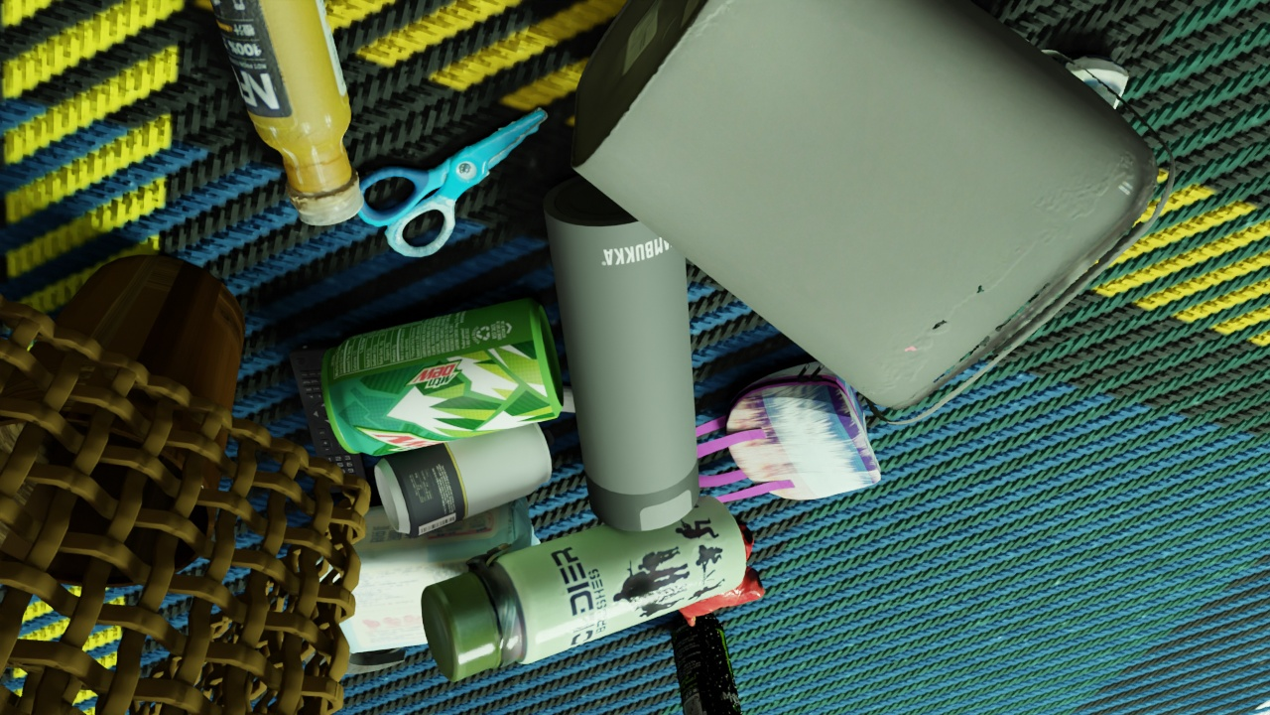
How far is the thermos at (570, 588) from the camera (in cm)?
65.2
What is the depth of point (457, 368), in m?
0.568
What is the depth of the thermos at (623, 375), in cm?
60.4
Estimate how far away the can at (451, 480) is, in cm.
65.9
